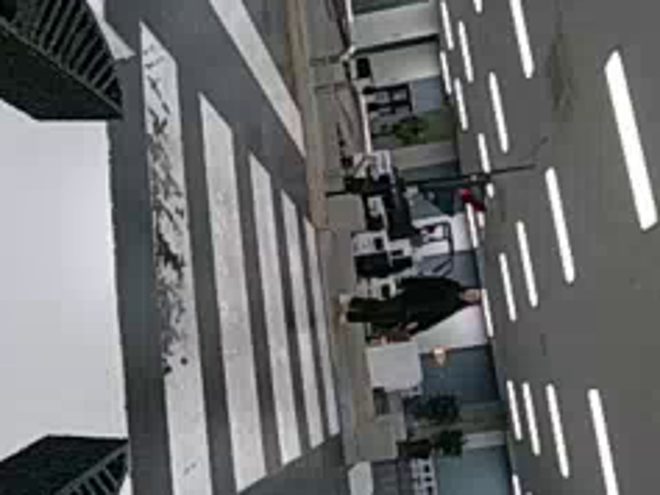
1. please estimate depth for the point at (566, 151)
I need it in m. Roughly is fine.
5.95 m
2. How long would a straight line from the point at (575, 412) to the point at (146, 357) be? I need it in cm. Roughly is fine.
613 cm
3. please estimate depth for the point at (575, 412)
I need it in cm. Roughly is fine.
705 cm
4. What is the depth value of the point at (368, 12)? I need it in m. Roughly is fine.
14.14 m
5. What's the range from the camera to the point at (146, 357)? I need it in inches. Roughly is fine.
94 in
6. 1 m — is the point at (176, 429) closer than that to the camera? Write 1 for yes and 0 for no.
0
